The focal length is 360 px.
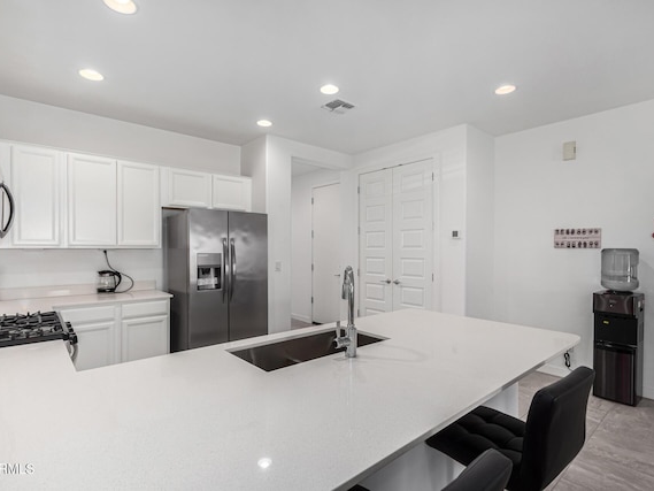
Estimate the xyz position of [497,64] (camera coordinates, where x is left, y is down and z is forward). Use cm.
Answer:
(-119, -127, 255)

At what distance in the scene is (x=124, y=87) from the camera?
2.87m

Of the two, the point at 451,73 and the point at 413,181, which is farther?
the point at 413,181

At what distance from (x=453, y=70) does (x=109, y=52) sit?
2.38m

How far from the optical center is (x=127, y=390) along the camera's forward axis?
1150 millimetres

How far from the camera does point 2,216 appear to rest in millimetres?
2330

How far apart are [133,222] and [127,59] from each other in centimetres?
151

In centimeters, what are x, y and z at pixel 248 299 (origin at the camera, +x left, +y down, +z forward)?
(81, 56, 369)

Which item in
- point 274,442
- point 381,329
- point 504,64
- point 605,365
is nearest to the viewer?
point 274,442

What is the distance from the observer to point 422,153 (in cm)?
420

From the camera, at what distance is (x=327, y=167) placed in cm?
486

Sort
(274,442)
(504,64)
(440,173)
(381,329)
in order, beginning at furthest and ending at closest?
(440,173)
(504,64)
(381,329)
(274,442)

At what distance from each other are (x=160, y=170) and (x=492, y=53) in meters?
3.04

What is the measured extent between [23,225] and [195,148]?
6.26 ft

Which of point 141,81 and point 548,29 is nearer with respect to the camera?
point 548,29

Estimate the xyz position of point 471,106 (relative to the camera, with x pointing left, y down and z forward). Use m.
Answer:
(-1.32, -1.27, 3.31)

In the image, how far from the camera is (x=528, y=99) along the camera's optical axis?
10.3 feet

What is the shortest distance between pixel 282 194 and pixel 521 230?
273 centimetres

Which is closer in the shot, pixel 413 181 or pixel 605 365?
pixel 605 365

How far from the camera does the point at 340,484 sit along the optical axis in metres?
0.73

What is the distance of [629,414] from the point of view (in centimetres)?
290

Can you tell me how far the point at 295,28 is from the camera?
6.96ft

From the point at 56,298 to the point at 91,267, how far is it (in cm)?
41
